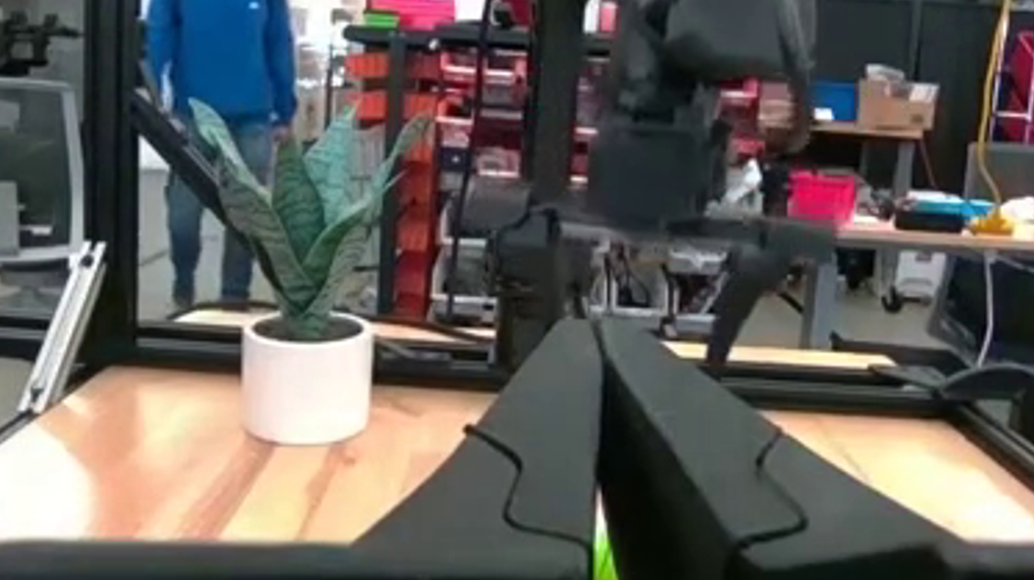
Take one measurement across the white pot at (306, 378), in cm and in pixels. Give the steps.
True size ≈ 9.2 cm
Opposite edges: (242, 378), (370, 378)
Size in the image = 370 - 242 = 128 px
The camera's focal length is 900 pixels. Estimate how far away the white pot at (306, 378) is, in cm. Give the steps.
Depth = focal length * true size / size in the image = 900 * 9.2 / 128 = 64.7 cm
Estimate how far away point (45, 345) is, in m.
0.699
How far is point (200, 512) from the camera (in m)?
0.538
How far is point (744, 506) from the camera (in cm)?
6.1
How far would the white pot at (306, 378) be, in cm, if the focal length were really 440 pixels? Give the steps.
Depth = focal length * true size / size in the image = 440 * 9.2 / 128 = 31.6 cm
